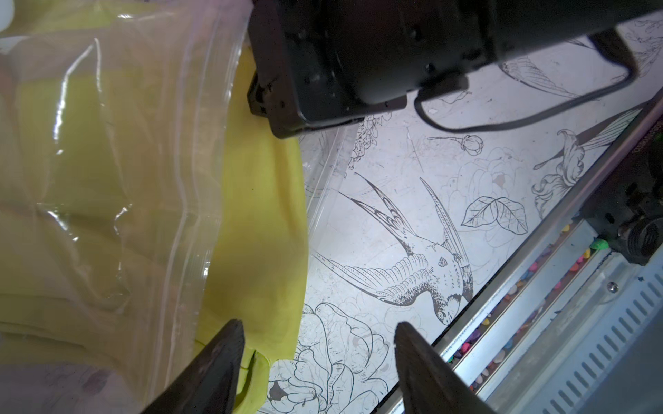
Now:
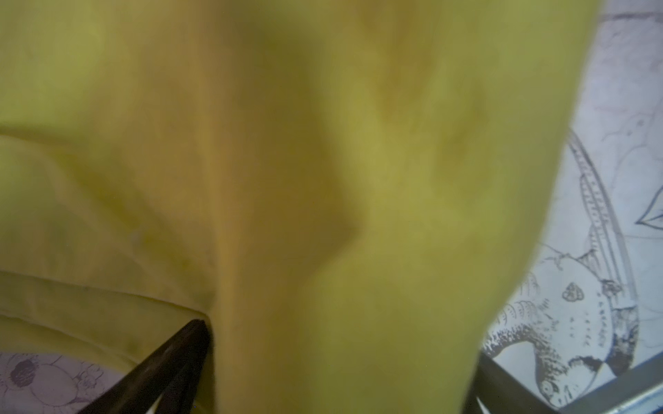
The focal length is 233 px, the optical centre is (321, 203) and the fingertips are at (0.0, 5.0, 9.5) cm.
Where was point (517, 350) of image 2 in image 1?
[423, 297]
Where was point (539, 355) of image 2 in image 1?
[433, 297]
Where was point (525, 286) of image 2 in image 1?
[421, 261]
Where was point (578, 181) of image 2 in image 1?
[435, 207]
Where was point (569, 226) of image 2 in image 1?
[435, 229]
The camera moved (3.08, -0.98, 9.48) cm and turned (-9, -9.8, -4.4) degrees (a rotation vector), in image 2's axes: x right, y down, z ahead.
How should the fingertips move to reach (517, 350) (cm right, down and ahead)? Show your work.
Same point in image 1: (423, 297)
Lens distortion: small
Corrected for the turn = (423, 297) rotated by (9, 9.8, 4.4) degrees = (461, 272)
Disparity in y = 272 - 350 = -78 px
Pixels from centre = 272 - 203 = 69 px
Depth = (focal length * move down - pixels from centre * move ahead) / disparity = (233 * (-0.98) - 69 * 9.48) / (-78) = (-228.34 - 654.12) / (-78) = -882.46 / (-78) = 11.3 cm
Right of the camera ≈ 9.6 cm
Down from the camera ≈ 6.7 cm
From the fingertips = (right, down, depth) - fingertips = (9.6, 6.7, 11.3) - (0.0, 5.0, 9.5) = (9.6, 1.7, 1.8) cm
Between the fingers? no
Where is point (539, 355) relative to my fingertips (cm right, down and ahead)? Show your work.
Same point in image 1: (433, 297)
Lens distortion: small
Corrected for the turn = (433, 297) rotated by (9, 9.8, 4.4) degrees = (472, 274)
Disparity in y = 274 - 355 = -81 px
Pixels from centre = 274 - 203 = 71 px
Depth = (focal length * move down - pixels from centre * move ahead) / disparity = (233 * (-0.98) - 71 * 9.48) / (-81) = (-228.34 - 673.08) / (-81) = -901.42 / (-81) = 11.1 cm
Right of the camera ≈ 10.5 cm
Down from the camera ≈ 6.8 cm
From the fingertips = (right, down, depth) - fingertips = (10.5, 6.8, 11.1) - (0.0, 5.0, 9.5) = (10.5, 1.8, 1.6) cm
Between the fingers? no
